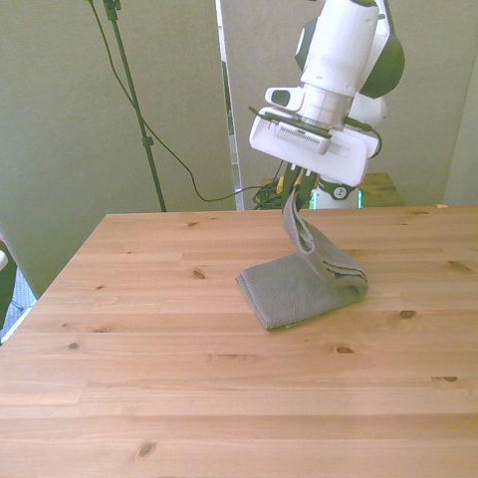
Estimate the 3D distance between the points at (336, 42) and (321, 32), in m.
0.029
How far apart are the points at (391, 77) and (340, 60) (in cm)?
13.6
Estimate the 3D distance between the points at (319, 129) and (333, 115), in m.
0.032
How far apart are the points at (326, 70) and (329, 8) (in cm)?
7.9
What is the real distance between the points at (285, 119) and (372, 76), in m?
0.162
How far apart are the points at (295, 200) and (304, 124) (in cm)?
12.9
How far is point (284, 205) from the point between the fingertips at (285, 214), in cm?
2.2
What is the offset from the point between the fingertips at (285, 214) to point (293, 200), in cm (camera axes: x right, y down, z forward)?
1.3, -2.2, -2.6
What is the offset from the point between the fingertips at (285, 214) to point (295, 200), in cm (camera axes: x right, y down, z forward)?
1.7, -2.2, -2.7
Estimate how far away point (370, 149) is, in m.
0.603
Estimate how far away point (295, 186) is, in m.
0.659
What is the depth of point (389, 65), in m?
0.626
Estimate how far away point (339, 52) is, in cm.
54.0
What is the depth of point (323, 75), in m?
0.559
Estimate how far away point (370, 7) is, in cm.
52.9
